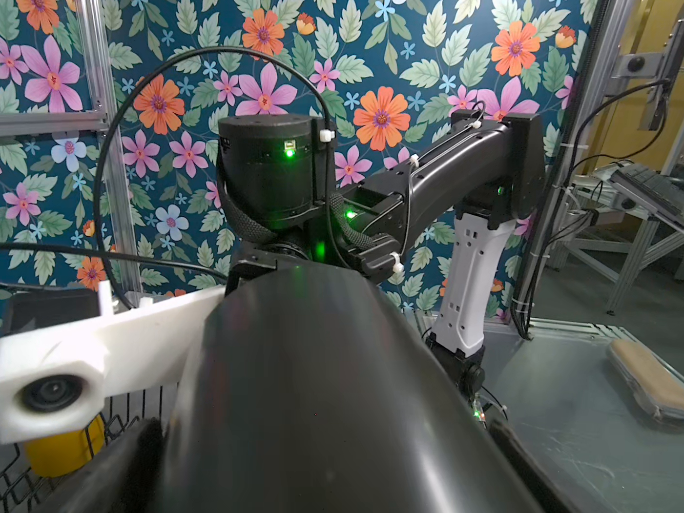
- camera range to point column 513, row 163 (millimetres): 370
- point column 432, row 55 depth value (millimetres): 669
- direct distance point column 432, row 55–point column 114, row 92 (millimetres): 697
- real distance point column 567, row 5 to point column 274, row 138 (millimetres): 747
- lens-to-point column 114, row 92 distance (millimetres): 706
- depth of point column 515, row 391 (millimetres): 658
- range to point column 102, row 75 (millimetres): 677
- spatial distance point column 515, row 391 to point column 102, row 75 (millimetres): 1052
